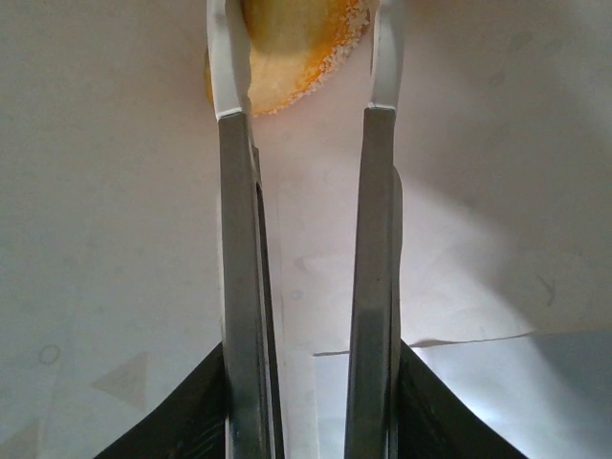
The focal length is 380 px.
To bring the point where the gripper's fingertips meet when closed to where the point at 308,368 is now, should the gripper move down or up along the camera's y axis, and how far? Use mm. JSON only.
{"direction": "down", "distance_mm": 52}

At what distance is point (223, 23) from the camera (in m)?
0.099

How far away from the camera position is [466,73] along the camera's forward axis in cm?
15.3

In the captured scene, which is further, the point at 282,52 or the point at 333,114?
the point at 333,114

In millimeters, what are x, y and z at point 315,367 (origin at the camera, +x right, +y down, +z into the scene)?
(5, 83, 220)

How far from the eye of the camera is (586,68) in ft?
0.415

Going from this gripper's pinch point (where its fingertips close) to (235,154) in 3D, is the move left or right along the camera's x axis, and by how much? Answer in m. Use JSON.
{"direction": "left", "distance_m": 0.018}

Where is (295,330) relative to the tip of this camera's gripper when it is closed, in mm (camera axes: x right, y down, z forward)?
(-8, 30, 131)

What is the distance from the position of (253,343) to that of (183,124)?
0.212 meters

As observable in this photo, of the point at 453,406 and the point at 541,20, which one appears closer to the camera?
the point at 453,406

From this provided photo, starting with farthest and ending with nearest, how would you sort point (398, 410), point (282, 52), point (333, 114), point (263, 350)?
1. point (333, 114)
2. point (282, 52)
3. point (263, 350)
4. point (398, 410)

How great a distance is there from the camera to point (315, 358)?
0.220 m

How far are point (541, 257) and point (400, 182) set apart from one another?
6.8 centimetres

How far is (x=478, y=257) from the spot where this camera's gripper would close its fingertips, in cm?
9.9

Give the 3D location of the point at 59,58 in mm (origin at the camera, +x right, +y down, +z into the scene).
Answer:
(-190, -130, 286)

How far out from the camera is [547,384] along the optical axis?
14.8 centimetres

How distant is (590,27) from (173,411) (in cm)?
16.5

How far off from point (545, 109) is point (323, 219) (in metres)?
0.117

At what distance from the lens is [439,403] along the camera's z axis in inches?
2.47

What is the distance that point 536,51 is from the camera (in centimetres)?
13.5

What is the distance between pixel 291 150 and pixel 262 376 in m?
0.156

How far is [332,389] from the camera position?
21.4cm

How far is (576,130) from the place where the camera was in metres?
0.131

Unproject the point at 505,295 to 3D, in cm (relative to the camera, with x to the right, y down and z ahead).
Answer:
(8.3, 2.8, 15.4)

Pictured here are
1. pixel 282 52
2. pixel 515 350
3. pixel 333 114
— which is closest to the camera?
pixel 282 52

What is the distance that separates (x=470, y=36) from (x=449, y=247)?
0.288 feet

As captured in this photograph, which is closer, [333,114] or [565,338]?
[565,338]
